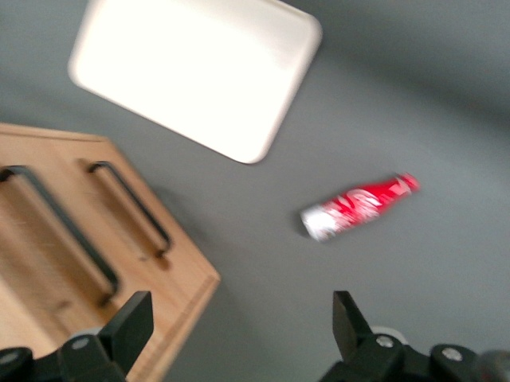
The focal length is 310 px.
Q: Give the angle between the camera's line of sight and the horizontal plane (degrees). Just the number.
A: 81
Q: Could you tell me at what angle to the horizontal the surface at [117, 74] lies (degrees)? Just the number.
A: 1
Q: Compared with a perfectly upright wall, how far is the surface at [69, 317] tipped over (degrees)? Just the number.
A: 2
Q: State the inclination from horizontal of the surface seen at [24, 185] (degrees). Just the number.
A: 31
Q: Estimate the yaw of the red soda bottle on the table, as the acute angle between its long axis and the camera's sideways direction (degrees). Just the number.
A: 24
